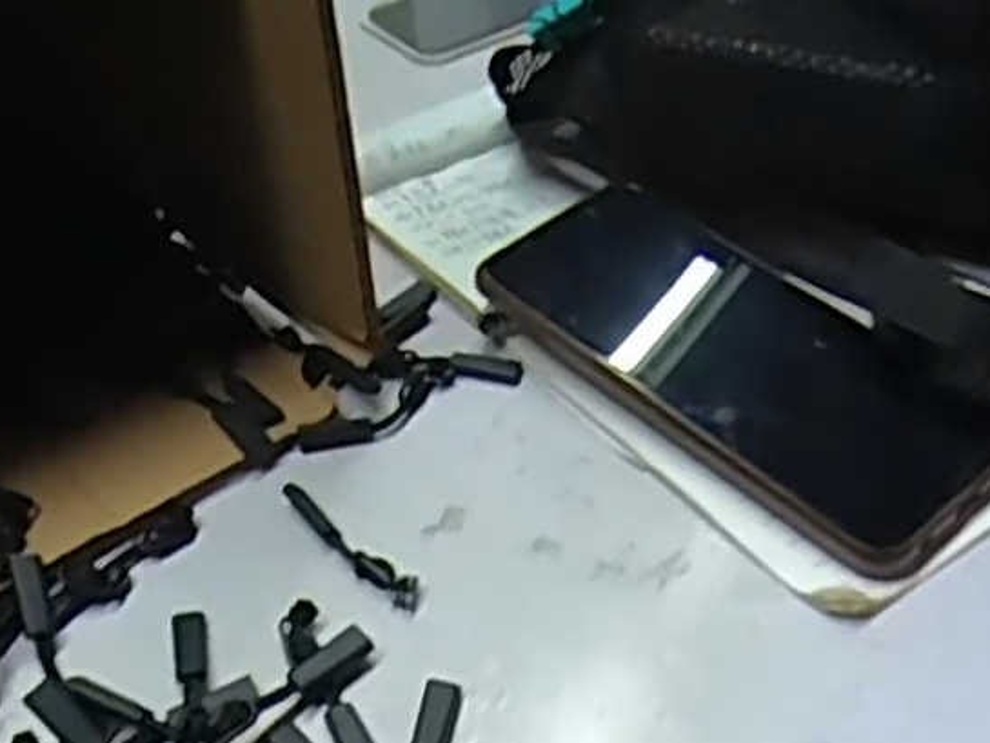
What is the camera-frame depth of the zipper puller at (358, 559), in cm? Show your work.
Opposite edges: (283, 493), (419, 600)
Real span across the line of sight: about 5.0 cm
Span in pixels = sqrt((419 - 283)^2 + (600 - 493)^2) = 173 px
Focal length: about 1260 px
Distance from the camera = focal length * real span / span in pixels = 1260 * 5.0 / 173 = 36.4 cm
